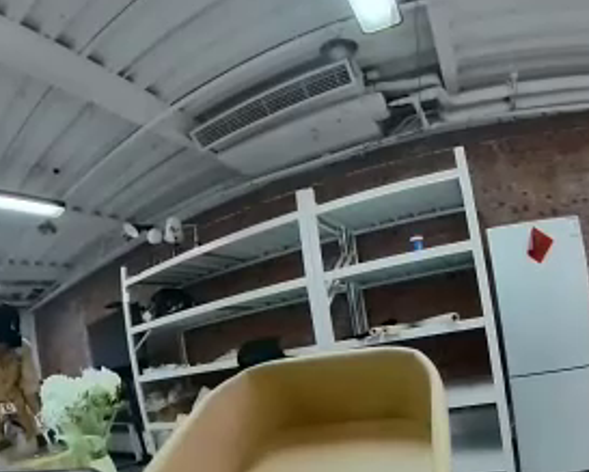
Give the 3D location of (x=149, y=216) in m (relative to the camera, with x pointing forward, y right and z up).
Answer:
(4.102, -1.667, 0.269)

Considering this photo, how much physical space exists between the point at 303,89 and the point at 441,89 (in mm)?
880

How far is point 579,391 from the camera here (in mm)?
1045

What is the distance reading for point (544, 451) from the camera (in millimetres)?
1056

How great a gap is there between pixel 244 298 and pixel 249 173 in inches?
47.97

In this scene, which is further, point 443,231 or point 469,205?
point 443,231

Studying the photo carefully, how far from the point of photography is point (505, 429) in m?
1.17

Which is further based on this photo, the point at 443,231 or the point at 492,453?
the point at 443,231

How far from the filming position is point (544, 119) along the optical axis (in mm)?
1994

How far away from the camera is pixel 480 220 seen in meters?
2.08

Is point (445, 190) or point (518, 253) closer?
point (518, 253)

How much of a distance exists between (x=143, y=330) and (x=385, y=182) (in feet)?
7.52

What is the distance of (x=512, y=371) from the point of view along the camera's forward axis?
126.4cm

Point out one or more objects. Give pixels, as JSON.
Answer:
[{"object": "yellow container", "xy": [298, 457]}]

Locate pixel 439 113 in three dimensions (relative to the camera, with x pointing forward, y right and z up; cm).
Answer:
(223.8, 94.4, 93.0)

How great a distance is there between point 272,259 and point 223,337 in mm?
880

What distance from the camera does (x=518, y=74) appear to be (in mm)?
2119

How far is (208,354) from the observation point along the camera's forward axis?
3171mm
